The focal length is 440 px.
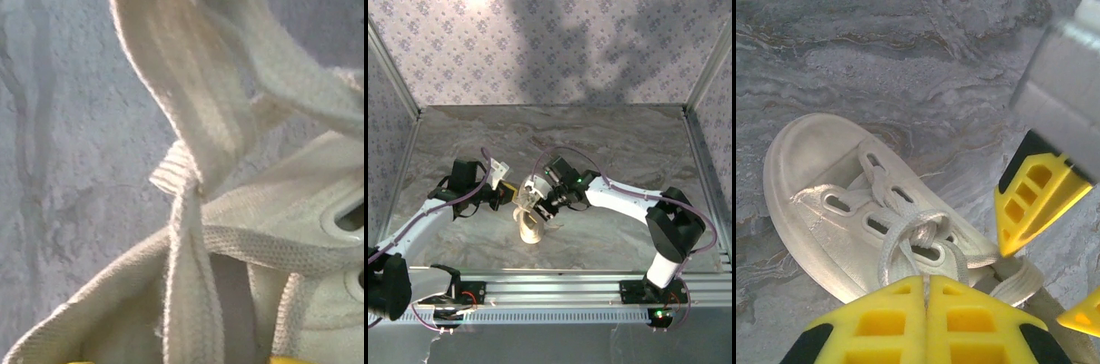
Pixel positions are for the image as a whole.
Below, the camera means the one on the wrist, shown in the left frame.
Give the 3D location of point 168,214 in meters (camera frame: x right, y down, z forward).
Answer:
(-0.006, 0.015, 0.202)

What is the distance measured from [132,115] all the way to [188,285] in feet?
0.461

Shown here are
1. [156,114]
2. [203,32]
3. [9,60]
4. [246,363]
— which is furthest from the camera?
[9,60]

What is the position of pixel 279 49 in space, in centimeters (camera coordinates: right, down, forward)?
(1.9, -2.5, 8.5)

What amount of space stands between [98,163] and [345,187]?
14.4 cm

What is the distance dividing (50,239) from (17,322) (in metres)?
0.045

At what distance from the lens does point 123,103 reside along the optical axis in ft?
0.741

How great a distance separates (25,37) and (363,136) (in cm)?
22.5

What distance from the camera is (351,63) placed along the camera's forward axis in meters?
0.191

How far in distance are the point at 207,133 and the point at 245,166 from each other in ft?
0.346

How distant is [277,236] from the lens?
0.325ft

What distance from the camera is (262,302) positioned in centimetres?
10.4

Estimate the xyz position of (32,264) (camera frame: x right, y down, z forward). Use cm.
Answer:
(-7.7, 4.3, 22.1)

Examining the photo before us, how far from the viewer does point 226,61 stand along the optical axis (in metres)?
0.084

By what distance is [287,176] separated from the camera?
11.6cm

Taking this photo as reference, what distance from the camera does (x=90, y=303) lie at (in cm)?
11.4

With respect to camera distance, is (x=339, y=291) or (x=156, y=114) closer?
(x=339, y=291)

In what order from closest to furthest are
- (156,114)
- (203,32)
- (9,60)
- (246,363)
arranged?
(203,32)
(246,363)
(156,114)
(9,60)

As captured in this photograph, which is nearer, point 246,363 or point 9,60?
point 246,363

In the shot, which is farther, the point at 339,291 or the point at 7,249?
the point at 7,249

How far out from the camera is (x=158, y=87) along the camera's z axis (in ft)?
0.279

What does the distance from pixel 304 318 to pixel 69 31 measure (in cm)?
21.4

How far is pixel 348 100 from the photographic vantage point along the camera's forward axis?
92mm
